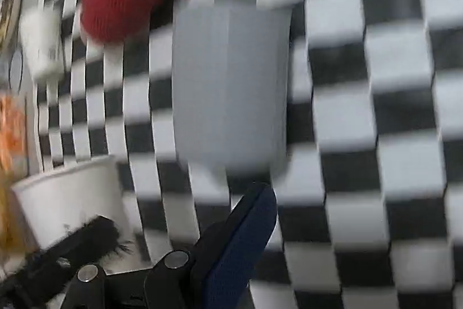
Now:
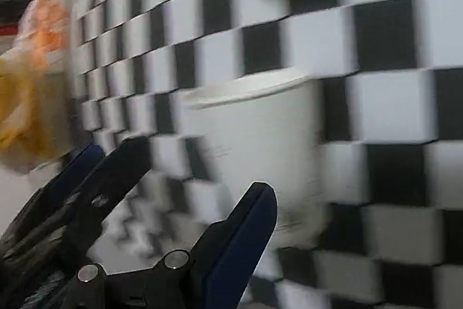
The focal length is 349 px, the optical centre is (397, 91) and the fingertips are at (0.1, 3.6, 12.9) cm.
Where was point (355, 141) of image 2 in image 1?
[287, 284]
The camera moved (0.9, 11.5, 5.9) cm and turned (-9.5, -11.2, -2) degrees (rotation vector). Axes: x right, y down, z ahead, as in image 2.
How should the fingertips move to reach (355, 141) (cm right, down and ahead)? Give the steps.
Same point in image 1: (287, 284)
Lens distortion: too large to triangulate
Estimated depth: about 22.7 cm
Right of the camera = (x - centre x) * depth / focal length = (355 - 397) * 22.7 / 349 = -2.7 cm
Down from the camera = (y - centre y) * depth / focal length = (141 - 91) * 22.7 / 349 = 3.3 cm
Offset = (right, down, depth) - fingertips = (-2.7, 3.3, 22.7) - (0.1, 3.6, 12.9) = (-2.8, -0.3, 9.8) cm
Between the fingers? no
